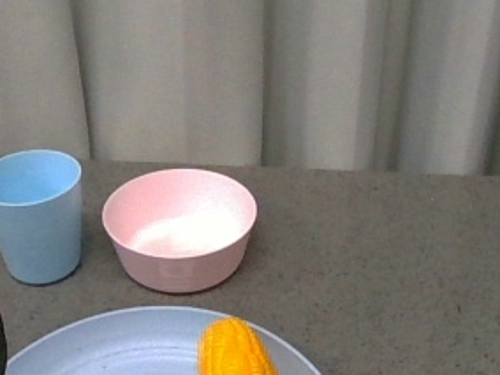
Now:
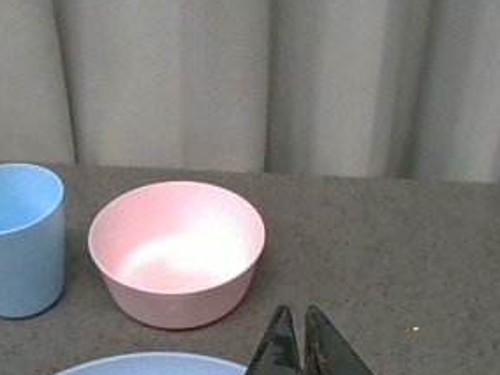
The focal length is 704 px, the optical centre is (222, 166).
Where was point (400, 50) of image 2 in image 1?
[380, 54]
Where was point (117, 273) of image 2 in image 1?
[127, 242]
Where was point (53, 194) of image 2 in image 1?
[73, 174]
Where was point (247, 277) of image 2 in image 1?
[241, 247]
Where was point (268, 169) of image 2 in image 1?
[264, 164]
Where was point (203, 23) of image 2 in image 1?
[204, 30]
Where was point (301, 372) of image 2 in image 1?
on the gripper
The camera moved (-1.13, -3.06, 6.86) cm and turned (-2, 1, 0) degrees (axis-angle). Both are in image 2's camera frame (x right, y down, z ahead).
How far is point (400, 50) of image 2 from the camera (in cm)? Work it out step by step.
Same point in image 1: (380, 54)
Lens distortion: small
Corrected for the turn = (380, 54) rotated by (2, -1, 0) degrees = (368, 29)
Disparity in x = 368 - 400 = -32 px
Pixels from centre = 368 - 222 = 146 px
Depth = (focal length * move right - pixels from centre * move ahead) / disparity = (704 * (-1.13) - 146 * 6.86) / (-32) = (-795.52 - 1001.56) / (-32) = -1797.08 / (-32) = 56.2 cm
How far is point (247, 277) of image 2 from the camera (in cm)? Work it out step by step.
Same point in image 1: (241, 247)
Lens distortion: small
Corrected for the turn = (241, 247) rotated by (2, -1, 0) degrees = (229, 222)
Disparity in y = 222 - 277 = -55 px
Pixels from centre = 222 - 166 = 56 px
Depth = (focal length * move down - pixels from centre * move ahead) / disparity = (704 * (-3.06) - 56 * 6.86) / (-55) = (-2154.24 - 384.16) / (-55) = -2538.4 / (-55) = 46.2 cm
